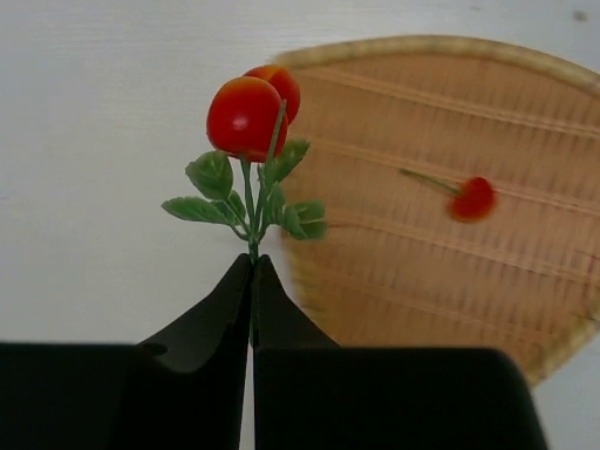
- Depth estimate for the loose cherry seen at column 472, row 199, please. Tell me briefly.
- Roughly 25.9 centimetres.
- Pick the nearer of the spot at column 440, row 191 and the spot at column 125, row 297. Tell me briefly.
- the spot at column 440, row 191
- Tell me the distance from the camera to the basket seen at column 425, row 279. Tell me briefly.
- 26.5 centimetres from the camera.
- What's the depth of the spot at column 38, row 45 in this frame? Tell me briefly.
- About 29.3 centimetres.
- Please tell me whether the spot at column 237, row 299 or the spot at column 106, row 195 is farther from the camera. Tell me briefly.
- Farther: the spot at column 106, row 195
